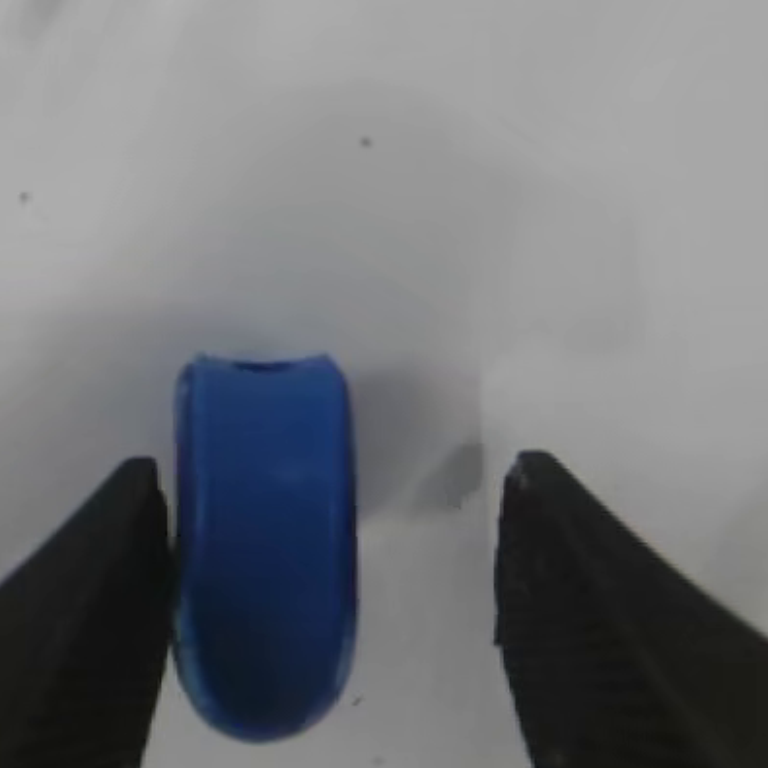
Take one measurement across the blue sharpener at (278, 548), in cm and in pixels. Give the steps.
True size ≈ 1.9 cm
Opposite edges: (178, 547), (355, 549)
Size in the image = √((355 − 178)² + (549 − 547)²) = 177 px
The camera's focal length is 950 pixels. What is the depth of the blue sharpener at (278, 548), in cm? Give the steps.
Distance from the camera = focal length × true size / size in the image = 950 × 1.9 / 177 = 10.2 cm
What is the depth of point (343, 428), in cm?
11.0
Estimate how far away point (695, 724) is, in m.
0.07
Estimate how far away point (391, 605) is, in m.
0.14
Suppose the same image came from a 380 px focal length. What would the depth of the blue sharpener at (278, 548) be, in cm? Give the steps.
Distance from the camera = focal length × true size / size in the image = 380 × 1.9 / 177 = 4.1 cm
